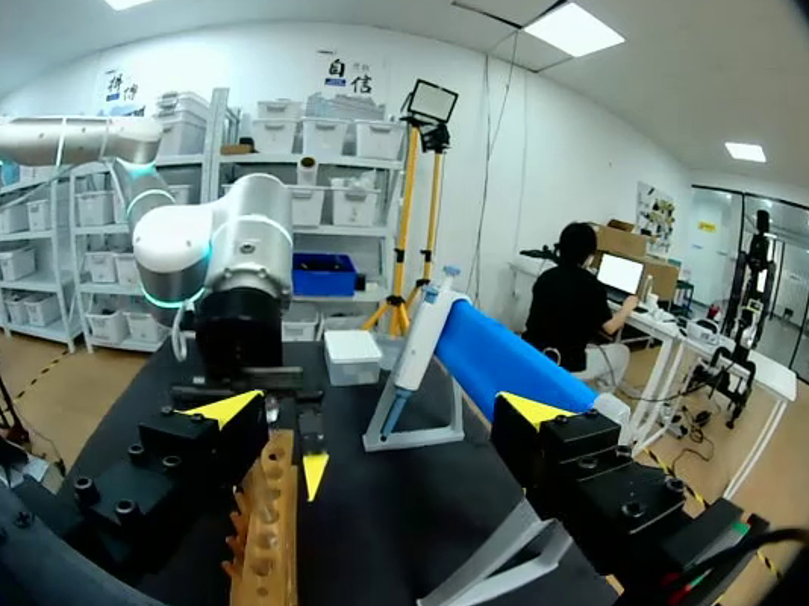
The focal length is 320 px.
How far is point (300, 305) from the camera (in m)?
2.214
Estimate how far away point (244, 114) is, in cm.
199.5
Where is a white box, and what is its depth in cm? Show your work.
Position in the image: (353, 355)
Opposite edges: (326, 359), (380, 356)
Apparent size = √((380 - 326)² + (359 - 356)²) = 54 px
Real size ≈ 10.7 cm
Depth = focal length · real size / apparent size = 320 · 10.7 / 54 = 63.4 cm
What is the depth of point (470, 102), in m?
2.326
